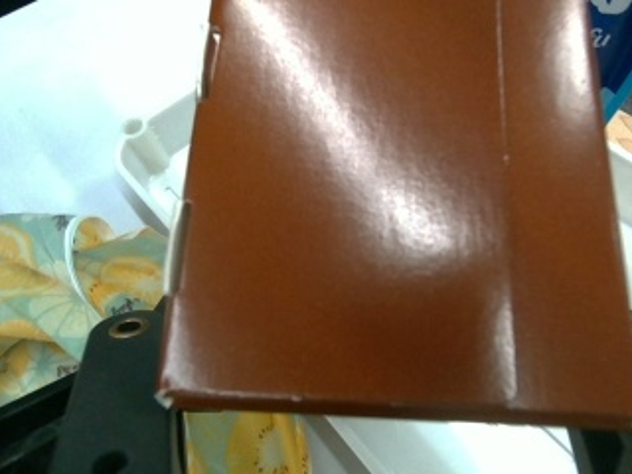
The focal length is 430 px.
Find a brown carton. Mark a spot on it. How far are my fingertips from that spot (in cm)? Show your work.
Where the fingertips would meet: at (366, 261), depth ≈ 11.2 cm
Brown carton: at (390, 216), depth ≈ 6.3 cm
Forward = object depth − fingertip depth = 6.3 − 11.2 = -4.9 cm
Right of the fingertips ≈ -0.1 cm
Down from the fingertips ≈ -0.9 cm
Straight-line distance = √(forward² + right² + down²) = √((-4.9)² + (-0.1)² + (-0.9)²) = 5.0 cm
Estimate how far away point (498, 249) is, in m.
0.061
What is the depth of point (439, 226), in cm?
6.2
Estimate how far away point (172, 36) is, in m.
0.364
